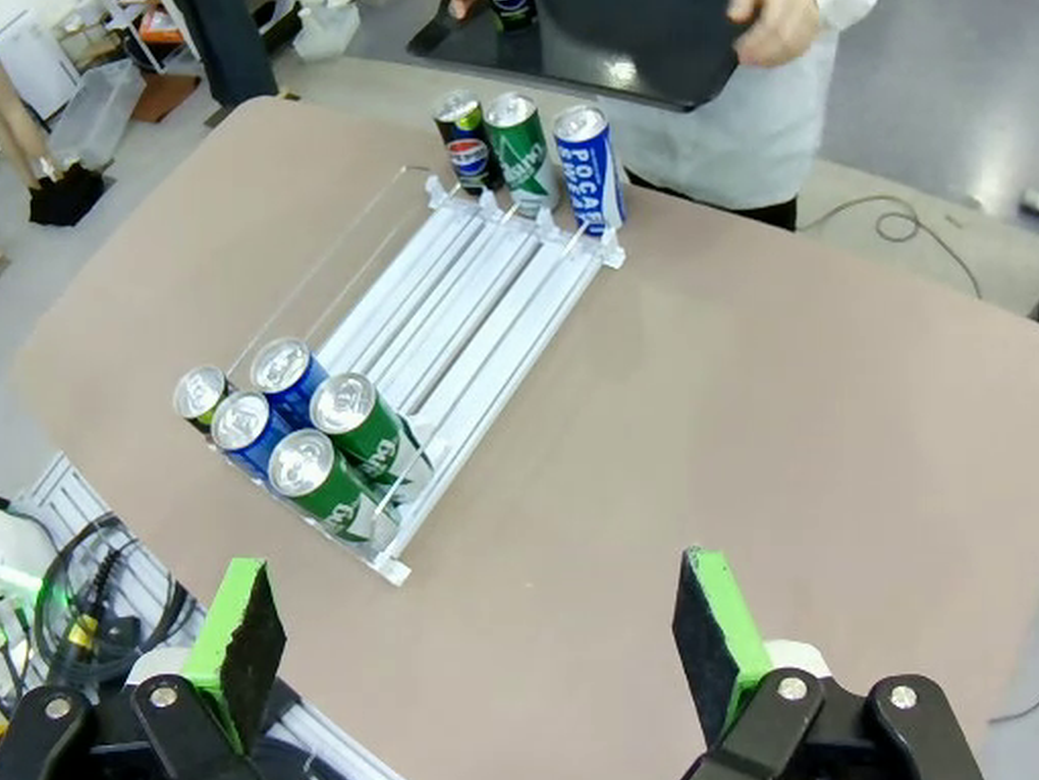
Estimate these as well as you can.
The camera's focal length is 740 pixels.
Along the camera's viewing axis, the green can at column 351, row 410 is 519 millimeters out.
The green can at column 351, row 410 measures 46 millimeters across.
